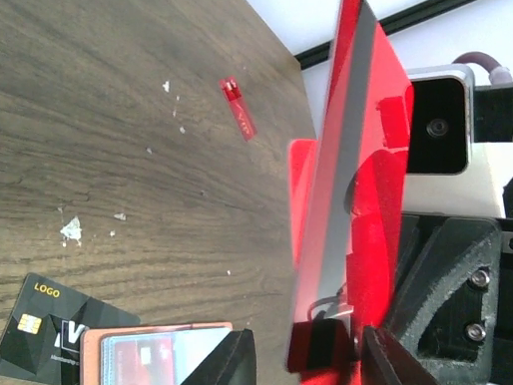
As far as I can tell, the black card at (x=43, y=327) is 21.5 cm from the camera.
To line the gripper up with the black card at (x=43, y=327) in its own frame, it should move 14.7 cm to the left and 7.9 cm down.
